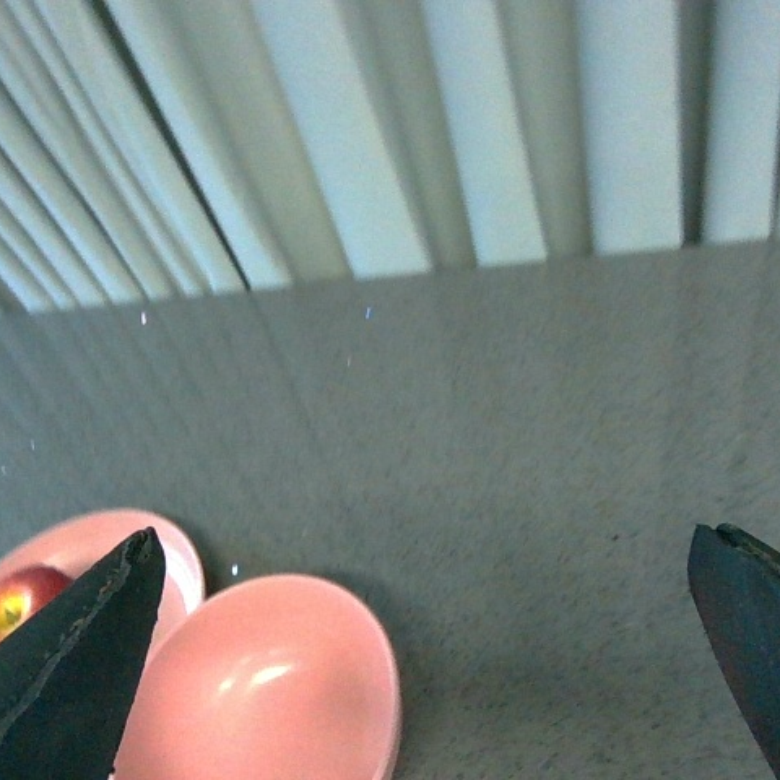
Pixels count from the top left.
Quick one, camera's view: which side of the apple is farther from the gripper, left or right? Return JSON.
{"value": "left"}
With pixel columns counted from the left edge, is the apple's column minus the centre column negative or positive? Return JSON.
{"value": "negative"}
